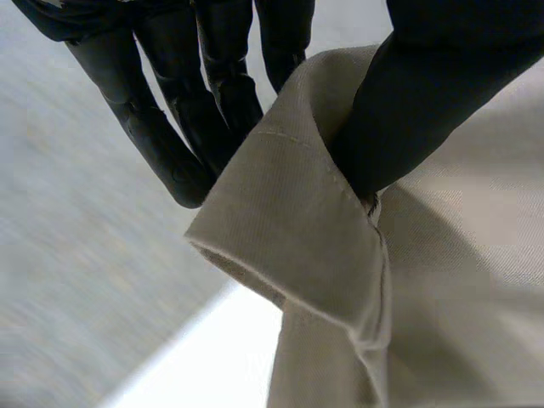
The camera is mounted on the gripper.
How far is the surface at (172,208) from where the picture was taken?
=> That's 581 millimeters.
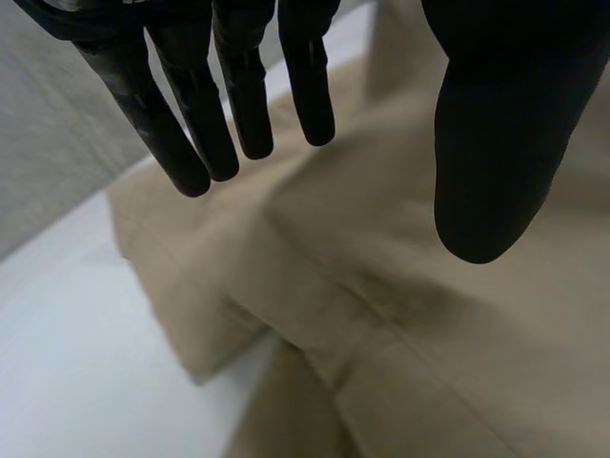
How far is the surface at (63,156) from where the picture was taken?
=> That's 525 millimeters.
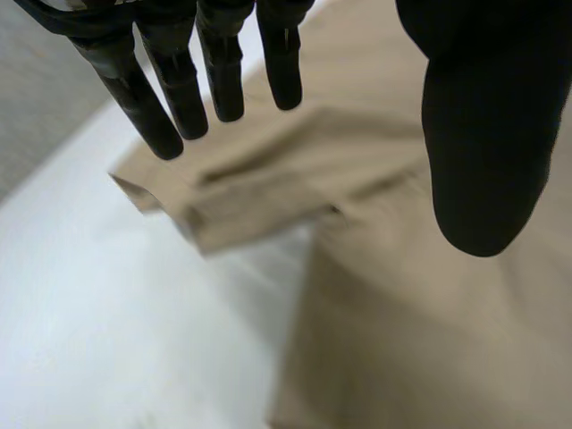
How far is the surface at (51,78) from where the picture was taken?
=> That's 600 millimeters.
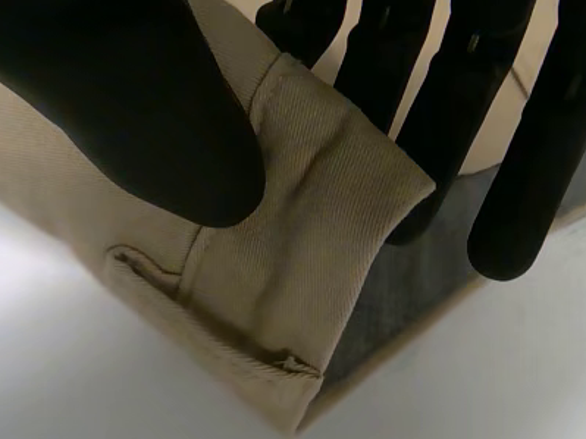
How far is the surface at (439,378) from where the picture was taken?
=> That's 198 millimeters.
